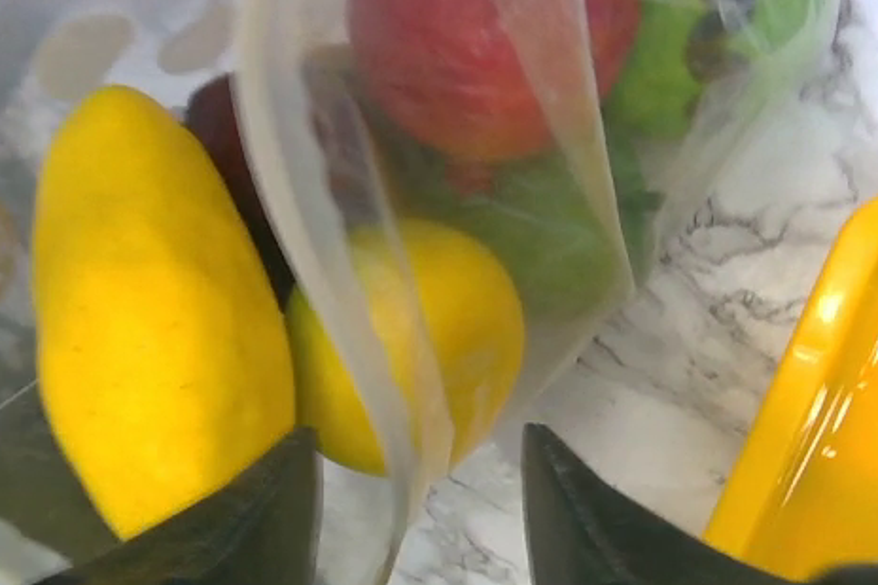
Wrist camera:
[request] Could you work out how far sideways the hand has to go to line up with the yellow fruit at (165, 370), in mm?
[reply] 47 mm to the left
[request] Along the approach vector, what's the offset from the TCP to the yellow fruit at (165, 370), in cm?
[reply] 0.5 cm
